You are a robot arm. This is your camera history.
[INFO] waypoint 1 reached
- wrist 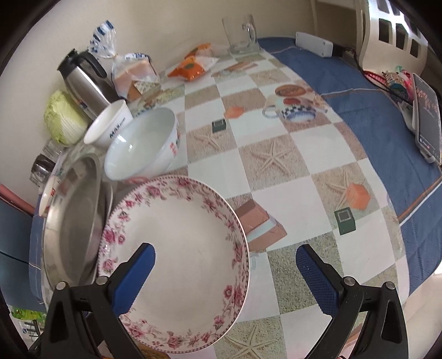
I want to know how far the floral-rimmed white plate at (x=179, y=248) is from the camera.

0.162 m

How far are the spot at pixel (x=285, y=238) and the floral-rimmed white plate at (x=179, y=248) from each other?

0.104 m

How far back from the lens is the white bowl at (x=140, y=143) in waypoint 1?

0.218 m

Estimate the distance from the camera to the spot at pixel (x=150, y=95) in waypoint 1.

0.347 m

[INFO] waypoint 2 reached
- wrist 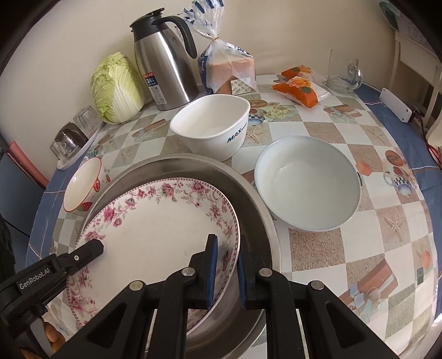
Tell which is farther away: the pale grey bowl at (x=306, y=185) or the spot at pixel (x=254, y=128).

The spot at pixel (x=254, y=128)

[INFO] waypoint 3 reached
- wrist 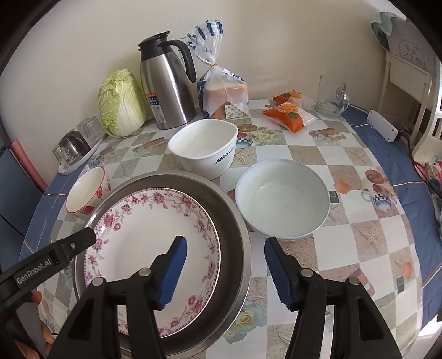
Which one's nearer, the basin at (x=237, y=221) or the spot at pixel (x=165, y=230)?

The basin at (x=237, y=221)

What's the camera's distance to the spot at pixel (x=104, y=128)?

0.388 m

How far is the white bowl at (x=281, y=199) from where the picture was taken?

0.220 m

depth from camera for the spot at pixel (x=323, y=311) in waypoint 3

0.046 m

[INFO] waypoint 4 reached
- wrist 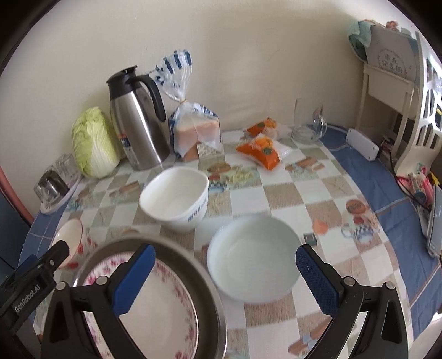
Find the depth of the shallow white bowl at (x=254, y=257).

0.216 m

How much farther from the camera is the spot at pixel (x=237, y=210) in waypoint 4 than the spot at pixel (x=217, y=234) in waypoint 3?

0.136 m

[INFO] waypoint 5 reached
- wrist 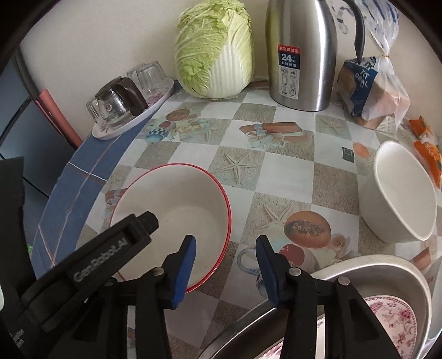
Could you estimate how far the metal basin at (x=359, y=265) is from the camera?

0.079 m

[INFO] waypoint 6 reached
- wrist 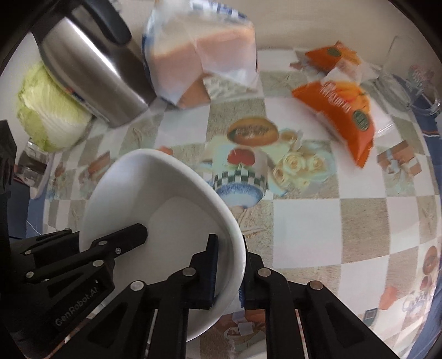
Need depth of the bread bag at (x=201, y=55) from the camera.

0.110 m

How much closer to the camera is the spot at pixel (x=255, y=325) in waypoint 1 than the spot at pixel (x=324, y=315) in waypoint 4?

0.038 m

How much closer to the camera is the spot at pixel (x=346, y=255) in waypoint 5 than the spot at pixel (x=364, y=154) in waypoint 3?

0.142 m

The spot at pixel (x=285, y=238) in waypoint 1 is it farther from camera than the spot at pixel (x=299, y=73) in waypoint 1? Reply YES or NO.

NO

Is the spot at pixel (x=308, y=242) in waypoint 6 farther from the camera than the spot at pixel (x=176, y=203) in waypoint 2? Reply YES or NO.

NO

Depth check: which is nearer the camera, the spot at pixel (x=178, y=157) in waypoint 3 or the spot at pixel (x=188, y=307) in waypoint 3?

The spot at pixel (x=188, y=307) in waypoint 3

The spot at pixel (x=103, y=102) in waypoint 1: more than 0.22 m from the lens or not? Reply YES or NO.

YES

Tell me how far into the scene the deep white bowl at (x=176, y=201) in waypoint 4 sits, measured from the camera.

0.325 m

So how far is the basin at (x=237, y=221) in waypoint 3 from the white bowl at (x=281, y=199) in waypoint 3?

0.086 m

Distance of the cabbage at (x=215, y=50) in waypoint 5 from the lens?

0.187 m

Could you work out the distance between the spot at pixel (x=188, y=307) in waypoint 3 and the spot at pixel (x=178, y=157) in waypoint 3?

0.202 m

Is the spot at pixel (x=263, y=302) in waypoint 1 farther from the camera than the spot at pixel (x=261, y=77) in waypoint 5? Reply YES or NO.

NO

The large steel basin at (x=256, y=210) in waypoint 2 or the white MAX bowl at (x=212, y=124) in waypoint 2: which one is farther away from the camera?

The white MAX bowl

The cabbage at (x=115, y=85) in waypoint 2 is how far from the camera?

0.295 m

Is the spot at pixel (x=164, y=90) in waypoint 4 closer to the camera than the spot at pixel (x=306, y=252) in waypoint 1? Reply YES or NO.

NO

